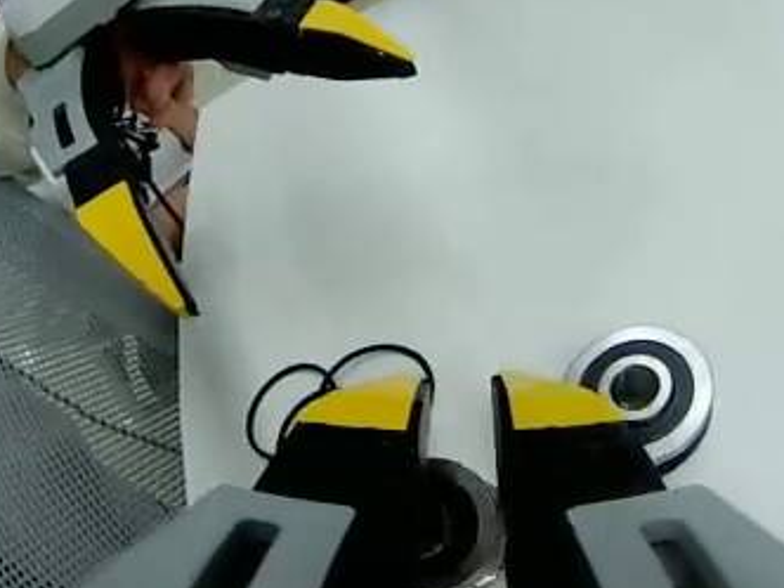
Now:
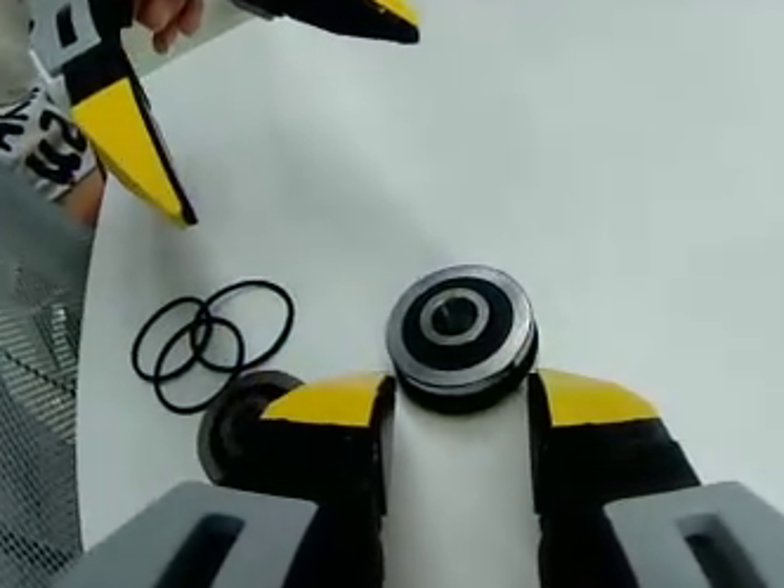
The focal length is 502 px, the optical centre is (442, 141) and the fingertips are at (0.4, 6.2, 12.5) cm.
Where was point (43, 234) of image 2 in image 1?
[123, 297]
